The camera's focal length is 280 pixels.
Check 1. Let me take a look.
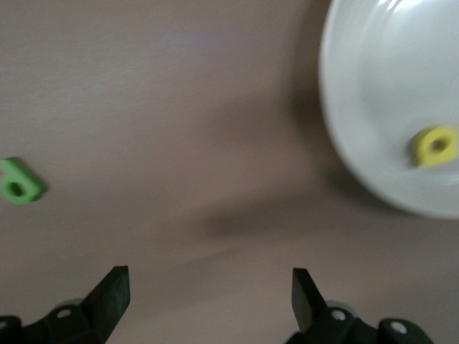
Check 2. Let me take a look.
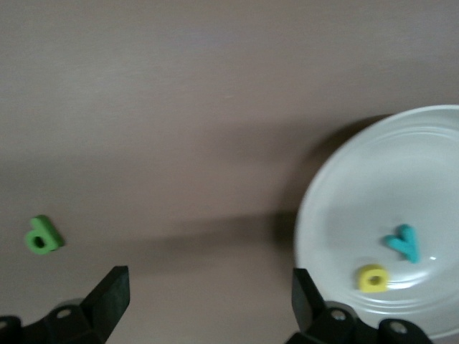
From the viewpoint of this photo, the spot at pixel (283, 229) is 9in away.
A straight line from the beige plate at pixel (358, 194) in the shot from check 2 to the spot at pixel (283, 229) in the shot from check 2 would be 3in long.
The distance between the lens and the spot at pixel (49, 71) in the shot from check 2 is 8in.
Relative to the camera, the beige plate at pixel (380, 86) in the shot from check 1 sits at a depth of 7in.
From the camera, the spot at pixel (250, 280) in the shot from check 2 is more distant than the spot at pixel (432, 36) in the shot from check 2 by 2in.
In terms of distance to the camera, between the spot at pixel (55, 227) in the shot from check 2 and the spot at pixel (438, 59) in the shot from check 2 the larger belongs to the spot at pixel (55, 227) in the shot from check 2.
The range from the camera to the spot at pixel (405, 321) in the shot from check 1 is 4in.
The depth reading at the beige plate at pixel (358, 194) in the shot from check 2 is 9in.
